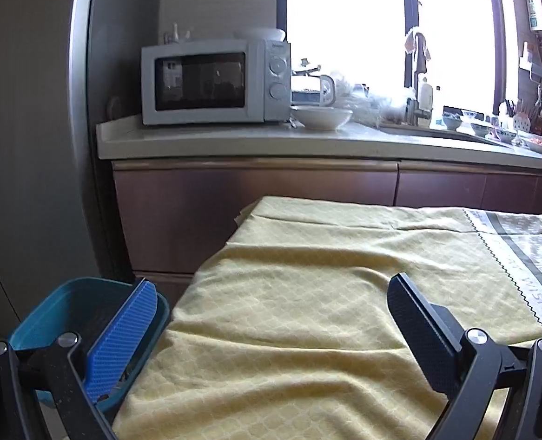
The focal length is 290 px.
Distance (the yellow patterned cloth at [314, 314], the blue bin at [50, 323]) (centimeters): 35
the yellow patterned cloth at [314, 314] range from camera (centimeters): 24
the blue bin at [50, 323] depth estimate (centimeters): 29
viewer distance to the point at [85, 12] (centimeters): 42
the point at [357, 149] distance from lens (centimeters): 64
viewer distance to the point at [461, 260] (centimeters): 31
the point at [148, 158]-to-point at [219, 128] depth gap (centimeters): 12
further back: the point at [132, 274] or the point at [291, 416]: point at [132, 274]
